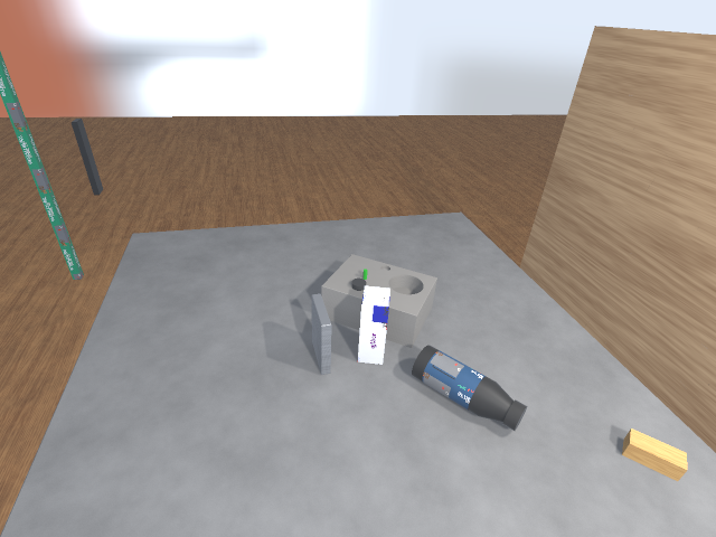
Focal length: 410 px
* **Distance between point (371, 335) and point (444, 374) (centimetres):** 9.7 cm
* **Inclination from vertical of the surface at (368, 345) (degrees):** 0 degrees
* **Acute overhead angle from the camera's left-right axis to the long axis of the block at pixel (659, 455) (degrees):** 33 degrees
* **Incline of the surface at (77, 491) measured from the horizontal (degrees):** 0 degrees
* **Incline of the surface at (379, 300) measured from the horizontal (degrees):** 1 degree
